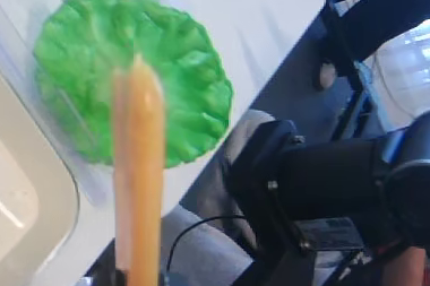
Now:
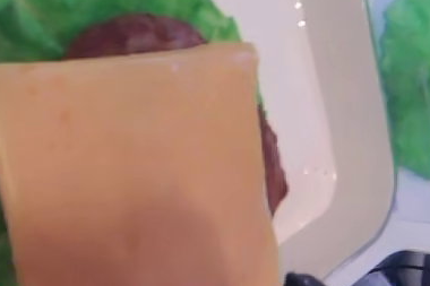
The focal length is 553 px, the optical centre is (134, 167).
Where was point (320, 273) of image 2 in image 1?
[33, 274]
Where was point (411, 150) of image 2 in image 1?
[93, 151]
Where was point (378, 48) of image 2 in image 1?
[38, 79]
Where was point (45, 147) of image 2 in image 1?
out of view
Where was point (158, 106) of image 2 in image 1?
out of view
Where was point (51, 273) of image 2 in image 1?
out of view
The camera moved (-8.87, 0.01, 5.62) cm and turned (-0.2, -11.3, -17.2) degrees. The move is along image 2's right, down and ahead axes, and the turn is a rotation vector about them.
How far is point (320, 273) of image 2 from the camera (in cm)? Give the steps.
Match in image 1: (33, 274)
Lens distortion: small
Corrected for the turn = (33, 274) rotated by (0.2, 11.3, 17.2) degrees = (115, 252)
Parallax in x = 115 - 320 = -205 px
Pixels from centre = 115 - 134 = -19 px
Depth = (focal length * move right - pixels from centre * move ahead) / parallax = (553 * (-8.87) - (-19) * 5.62) / (-205) = (-4905.11 - (-106.78)) / (-205) = -4798.33 / (-205) = 23.4 cm
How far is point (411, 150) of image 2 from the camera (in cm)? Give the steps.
Match in image 1: (93, 151)
Lens distortion: small
Corrected for the turn = (93, 151) rotated by (0.2, 11.3, 17.2) degrees = (208, 154)
Parallax in x = 208 - 411 = -203 px
Pixels from centre = 208 - 134 = 74 px
Depth = (focal length * move right - pixels from centre * move ahead) / parallax = (553 * (-8.87) - 74 * 5.62) / (-203) = (-4905.11 - 415.88) / (-203) = -5320.99 / (-203) = 26.2 cm
